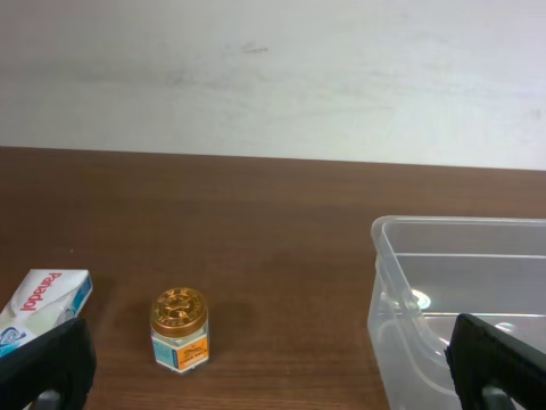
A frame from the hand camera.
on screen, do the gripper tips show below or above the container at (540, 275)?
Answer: Below.
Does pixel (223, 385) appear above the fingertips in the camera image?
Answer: Nope.
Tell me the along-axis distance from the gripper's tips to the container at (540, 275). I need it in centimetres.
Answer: About 18.2 cm.
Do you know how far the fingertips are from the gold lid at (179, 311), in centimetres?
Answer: About 18.1 cm.
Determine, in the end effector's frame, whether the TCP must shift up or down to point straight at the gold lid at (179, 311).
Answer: Down.
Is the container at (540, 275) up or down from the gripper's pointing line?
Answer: Down.
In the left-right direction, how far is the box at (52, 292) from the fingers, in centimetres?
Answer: Left 17.8 cm.
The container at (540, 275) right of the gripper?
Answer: Yep.
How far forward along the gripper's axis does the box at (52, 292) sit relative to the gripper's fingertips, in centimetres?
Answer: About 16.1 cm.
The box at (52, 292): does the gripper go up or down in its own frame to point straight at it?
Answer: Down.
